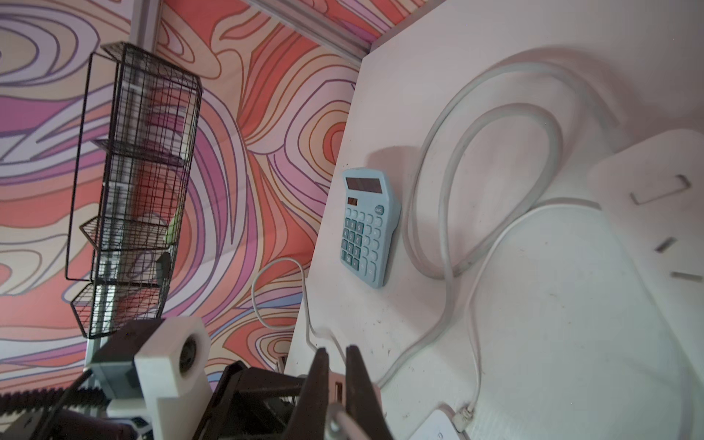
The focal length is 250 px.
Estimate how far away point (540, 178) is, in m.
0.185
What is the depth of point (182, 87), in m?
0.437
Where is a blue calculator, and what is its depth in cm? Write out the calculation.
Pixel: (372, 208)
Edge pixels: (369, 284), (372, 169)
Span in the image = sqrt((372 - 369)^2 + (284 - 169)^2) = 115 px
Real span: about 14.6 cm
Distance from the camera = focal length * real span / span in the image = 250 * 14.6 / 115 = 31.7 cm
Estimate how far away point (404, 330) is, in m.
0.280
